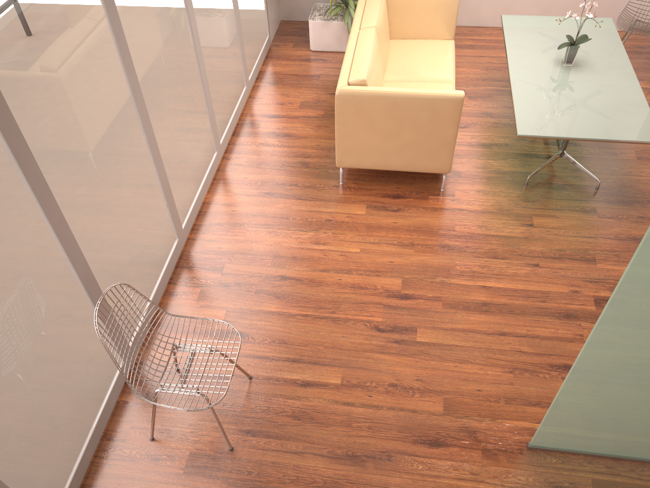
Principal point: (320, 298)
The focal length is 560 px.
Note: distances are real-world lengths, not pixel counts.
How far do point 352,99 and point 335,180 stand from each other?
75 cm

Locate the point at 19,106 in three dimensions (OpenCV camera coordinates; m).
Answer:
(-1.17, -0.74, 2.17)

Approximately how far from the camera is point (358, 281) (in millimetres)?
3732

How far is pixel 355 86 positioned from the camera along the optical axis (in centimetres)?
381

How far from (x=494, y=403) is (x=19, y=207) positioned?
2.51m

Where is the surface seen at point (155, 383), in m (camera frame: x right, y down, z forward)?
(-0.96, 0.50, 3.27)

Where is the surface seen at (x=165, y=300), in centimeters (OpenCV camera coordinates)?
(-102, 2, 368)

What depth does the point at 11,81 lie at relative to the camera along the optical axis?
2.12 meters

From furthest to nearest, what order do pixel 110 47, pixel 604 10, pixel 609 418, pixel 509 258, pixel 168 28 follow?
pixel 604 10
pixel 509 258
pixel 168 28
pixel 110 47
pixel 609 418

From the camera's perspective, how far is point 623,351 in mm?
2228

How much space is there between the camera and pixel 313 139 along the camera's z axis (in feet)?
15.8

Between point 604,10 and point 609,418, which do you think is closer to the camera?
point 609,418

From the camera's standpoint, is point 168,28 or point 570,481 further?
point 168,28

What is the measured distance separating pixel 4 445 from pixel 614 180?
436cm

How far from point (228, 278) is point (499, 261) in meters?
1.84

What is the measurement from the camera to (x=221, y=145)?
4.62 m

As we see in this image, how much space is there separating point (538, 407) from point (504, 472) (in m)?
0.45

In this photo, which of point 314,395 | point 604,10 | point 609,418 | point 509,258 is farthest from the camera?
point 604,10

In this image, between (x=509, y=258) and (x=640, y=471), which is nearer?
(x=640, y=471)

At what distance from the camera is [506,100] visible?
510 cm

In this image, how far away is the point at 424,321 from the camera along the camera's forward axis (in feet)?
11.5

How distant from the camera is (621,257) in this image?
379 cm

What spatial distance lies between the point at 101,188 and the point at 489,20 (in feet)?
16.3
